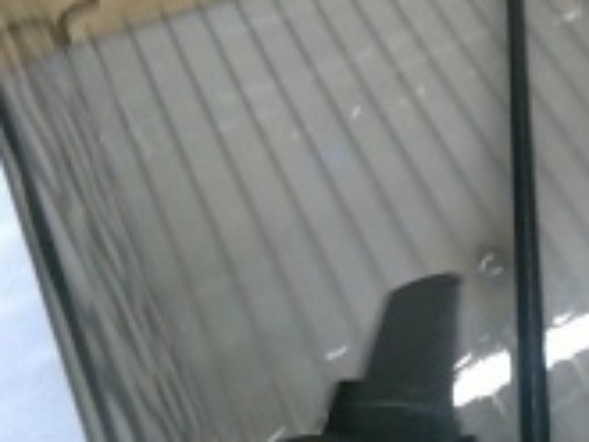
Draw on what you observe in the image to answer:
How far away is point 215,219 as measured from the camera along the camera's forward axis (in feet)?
0.664

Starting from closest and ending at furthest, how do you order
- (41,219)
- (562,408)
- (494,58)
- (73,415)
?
(41,219)
(562,408)
(73,415)
(494,58)

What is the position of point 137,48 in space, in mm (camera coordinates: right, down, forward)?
(-42, -48, 237)

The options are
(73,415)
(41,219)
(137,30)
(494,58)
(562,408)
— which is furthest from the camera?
(137,30)

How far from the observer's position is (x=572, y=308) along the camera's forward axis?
17.3 cm

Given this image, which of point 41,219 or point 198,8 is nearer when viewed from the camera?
point 41,219

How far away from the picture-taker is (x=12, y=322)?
0.649 ft

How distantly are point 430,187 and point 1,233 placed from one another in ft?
0.347

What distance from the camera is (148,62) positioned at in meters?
0.233

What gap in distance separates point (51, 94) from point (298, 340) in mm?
82

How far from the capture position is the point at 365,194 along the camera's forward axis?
0.199 metres

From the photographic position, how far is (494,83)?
0.211 meters

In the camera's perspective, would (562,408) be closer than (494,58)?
Yes

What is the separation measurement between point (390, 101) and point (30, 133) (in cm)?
10.0

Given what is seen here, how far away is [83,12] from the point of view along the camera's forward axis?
24.4cm

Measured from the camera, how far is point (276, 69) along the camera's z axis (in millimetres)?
225

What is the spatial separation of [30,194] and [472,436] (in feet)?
0.320

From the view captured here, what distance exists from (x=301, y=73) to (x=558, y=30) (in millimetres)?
74

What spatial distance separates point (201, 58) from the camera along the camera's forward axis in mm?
231

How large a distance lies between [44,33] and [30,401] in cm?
10.0

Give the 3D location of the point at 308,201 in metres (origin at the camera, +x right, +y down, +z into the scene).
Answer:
(0.004, -0.005, 0.201)

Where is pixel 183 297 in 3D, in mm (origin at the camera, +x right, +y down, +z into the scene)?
(-25, 18, 192)

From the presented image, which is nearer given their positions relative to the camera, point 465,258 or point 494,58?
point 465,258
